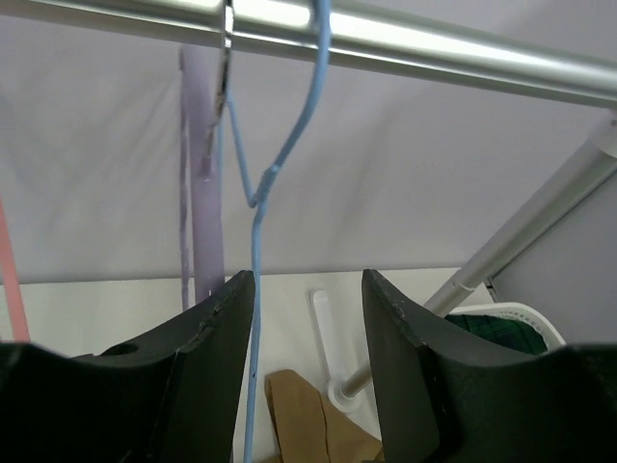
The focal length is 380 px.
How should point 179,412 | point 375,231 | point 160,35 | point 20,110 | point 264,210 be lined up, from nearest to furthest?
point 179,412 → point 160,35 → point 20,110 → point 264,210 → point 375,231

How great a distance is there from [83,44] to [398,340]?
38.9 cm

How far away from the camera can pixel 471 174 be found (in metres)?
0.608

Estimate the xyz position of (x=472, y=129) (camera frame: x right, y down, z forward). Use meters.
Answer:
(0.229, -0.137, 0.530)

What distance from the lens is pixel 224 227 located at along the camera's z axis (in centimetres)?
57.3

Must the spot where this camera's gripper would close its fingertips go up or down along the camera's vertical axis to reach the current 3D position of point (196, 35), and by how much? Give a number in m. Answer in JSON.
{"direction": "up", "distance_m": 0.074}

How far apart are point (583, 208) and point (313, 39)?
0.791m

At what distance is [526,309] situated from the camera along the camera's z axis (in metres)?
0.711

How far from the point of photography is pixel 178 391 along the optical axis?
64 mm

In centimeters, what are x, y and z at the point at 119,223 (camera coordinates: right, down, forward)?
(-26.8, -0.5, 52.4)

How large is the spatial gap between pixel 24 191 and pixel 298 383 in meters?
0.435

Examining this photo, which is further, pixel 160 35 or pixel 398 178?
pixel 398 178

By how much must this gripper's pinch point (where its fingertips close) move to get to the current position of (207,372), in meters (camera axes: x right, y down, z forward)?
(-0.020, 0.014, -0.068)

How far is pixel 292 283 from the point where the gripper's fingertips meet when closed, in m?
0.553

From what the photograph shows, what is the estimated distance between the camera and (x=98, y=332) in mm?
534

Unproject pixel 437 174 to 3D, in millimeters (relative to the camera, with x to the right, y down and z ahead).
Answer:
(197, -83, 588)

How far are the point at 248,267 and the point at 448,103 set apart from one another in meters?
0.418

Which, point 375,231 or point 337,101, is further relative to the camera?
point 375,231

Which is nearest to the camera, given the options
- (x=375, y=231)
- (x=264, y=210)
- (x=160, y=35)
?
(x=160, y=35)

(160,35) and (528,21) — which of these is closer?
(160,35)

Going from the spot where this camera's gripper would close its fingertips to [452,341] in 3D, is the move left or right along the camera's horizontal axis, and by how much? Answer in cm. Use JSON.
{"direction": "right", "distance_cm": 3.1}

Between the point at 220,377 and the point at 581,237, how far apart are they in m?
0.829

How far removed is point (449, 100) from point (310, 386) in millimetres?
437

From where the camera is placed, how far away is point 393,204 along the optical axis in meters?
0.627

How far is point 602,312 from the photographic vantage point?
26.88 inches

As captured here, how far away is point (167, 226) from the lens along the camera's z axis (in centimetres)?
55.0

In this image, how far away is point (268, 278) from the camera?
68.6 cm
